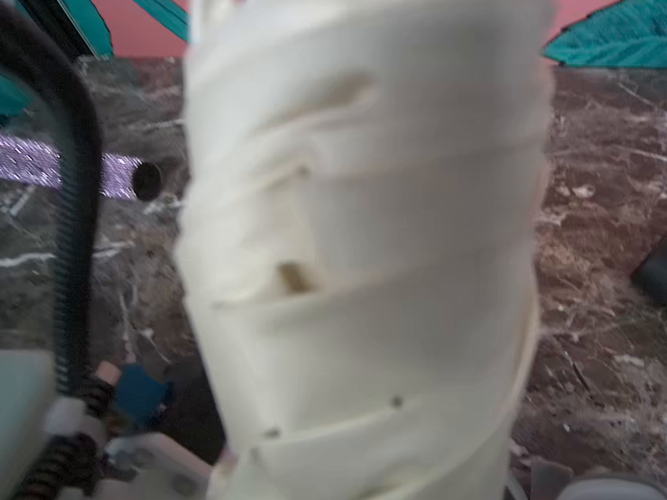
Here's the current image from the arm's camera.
Find the distance between the surface at (602, 368) and the surface at (631, 389).
1.7 centimetres.
Which is nearer to the camera, would you say: the surface at (590, 116) or the surface at (602, 368)?
(A) the surface at (590, 116)
(B) the surface at (602, 368)
(B) the surface at (602, 368)
I'm trying to figure out if the surface at (583, 268) or the surface at (36, 11) is closer to the camera. Which?
(A) the surface at (36, 11)
(B) the surface at (583, 268)
(B) the surface at (583, 268)
What's the camera's distance to the surface at (648, 156)?
(A) 6.9 centimetres
(B) 11.2 centimetres
(C) 29.7 centimetres
(D) 18.3 centimetres
(C) 29.7 centimetres
What's the z-distance of the surface at (631, 389) from the camera?
(A) 33.4 centimetres
(B) 20.5 centimetres
(C) 54.4 centimetres
(B) 20.5 centimetres
Taking depth into account, what's the distance between the surface at (590, 116) and the surface at (648, 156)?
(A) 6.3 centimetres
(B) 18.7 centimetres
(C) 10.9 centimetres
(A) 6.3 centimetres
What is the direct line distance between the surface at (36, 11) and the surface at (583, 268)?
(A) 73.3 centimetres
(B) 153.4 centimetres
(A) 73.3 centimetres
